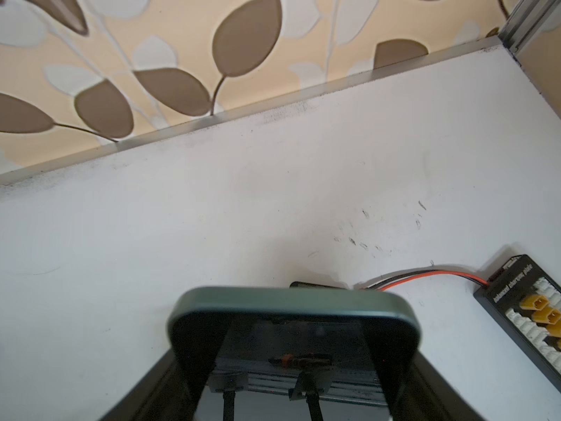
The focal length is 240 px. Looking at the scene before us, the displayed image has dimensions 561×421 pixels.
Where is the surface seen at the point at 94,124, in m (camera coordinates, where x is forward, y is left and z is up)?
(0.336, 0.257, 0.112)

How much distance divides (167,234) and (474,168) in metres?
0.41

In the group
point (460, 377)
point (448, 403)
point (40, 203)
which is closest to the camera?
point (448, 403)

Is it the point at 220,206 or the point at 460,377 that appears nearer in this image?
the point at 460,377

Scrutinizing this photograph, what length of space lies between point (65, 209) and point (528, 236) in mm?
610

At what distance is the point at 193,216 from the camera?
327 millimetres

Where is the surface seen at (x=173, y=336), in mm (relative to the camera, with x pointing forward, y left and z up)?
(63, 28, -30)

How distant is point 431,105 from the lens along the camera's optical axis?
339 mm

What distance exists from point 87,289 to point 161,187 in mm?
149

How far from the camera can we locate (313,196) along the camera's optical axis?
314 millimetres

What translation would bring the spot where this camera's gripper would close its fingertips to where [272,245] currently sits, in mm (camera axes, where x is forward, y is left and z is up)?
(204, 14, 8)

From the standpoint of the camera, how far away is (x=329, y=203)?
0.31m

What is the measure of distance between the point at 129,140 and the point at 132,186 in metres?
0.07

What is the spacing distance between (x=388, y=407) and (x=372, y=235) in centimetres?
24.0

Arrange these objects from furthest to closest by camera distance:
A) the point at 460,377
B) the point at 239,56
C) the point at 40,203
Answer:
1. the point at 40,203
2. the point at 239,56
3. the point at 460,377

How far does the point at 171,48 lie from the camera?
11.40 inches

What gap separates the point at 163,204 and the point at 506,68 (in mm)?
545

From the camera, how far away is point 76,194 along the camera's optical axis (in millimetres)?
363

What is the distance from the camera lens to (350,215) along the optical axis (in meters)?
0.30

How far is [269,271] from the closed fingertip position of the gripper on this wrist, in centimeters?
19.6

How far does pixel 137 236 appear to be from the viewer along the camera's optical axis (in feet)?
1.07

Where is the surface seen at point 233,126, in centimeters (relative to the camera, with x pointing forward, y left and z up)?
(37.1, 7.2, 12.3)

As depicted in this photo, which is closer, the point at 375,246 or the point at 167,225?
the point at 375,246

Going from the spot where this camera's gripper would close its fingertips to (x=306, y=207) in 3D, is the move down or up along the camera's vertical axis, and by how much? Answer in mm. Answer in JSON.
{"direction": "up", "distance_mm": 52}

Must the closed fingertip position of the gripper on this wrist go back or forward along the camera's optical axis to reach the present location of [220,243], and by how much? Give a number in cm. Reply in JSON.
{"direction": "forward", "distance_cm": 21.4}

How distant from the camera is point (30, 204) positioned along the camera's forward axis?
0.37 metres

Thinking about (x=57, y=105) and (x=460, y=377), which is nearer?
(x=460, y=377)
